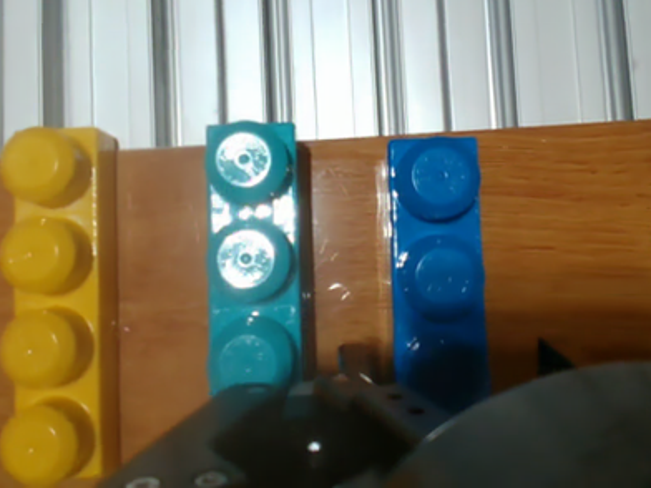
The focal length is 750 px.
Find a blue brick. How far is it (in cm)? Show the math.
Location: (435, 173)
Edges: (392, 278), (484, 273)
Apparent span = √((484 − 392)² + (278 − 273)²) = 92 px
True span ≈ 3.1 cm
Distance = focal length × true span ÷ apparent span = 750 × 3.1 ÷ 92 = 25.3 cm
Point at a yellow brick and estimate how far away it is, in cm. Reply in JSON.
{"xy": [58, 356], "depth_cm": 25.2}
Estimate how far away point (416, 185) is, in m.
0.243
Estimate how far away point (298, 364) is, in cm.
24.8
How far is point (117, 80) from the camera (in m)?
0.304
